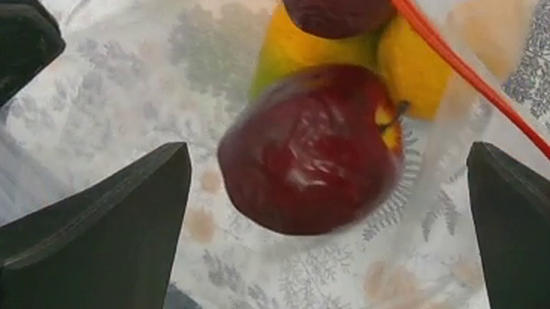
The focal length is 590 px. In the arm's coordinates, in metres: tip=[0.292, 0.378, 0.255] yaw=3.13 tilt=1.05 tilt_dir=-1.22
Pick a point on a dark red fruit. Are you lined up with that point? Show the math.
Dark red fruit: pixel (310, 157)
Going straight down, the gripper lands at: (539, 139)
Error right in the image ≈ -0.049 m
Error up in the image ≈ -0.005 m
Image right, in the arm's axes = (cos(yaw), sin(yaw)) = (cos(3.13), sin(3.13)) = (-1.000, 0.012)
Image up, in the arm's axes = (-sin(yaw), cos(yaw)) = (-0.012, -1.000)
Move = error right × image right + error up × image up = -0.049 × (-1.000, 0.012) + (-0.005) × (-0.012, -1.000) = (0.049, 0.004) m
Target = tip + move = (0.292, 0.378) + (0.049, 0.004) = (0.341, 0.382) m
Distance to move = √(0.049² + 0.004²) = 0.049 m
Lined up (within 0.02 m)? 0.049 ≥ 0.02, so no
